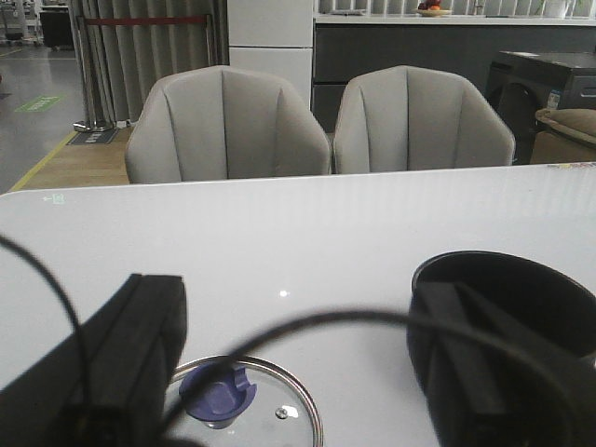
depth margin the spot at (x=318, y=249) over the spot at (x=241, y=292) - 3.9 inches.
the spot at (x=171, y=169) distance from lens - 42.2 inches.
the spot at (x=267, y=44) distance to camera - 113.3 inches.
the spot at (x=121, y=202) z distance from camera - 31.3 inches.
the spot at (x=323, y=272) camera range - 24.4 inches.
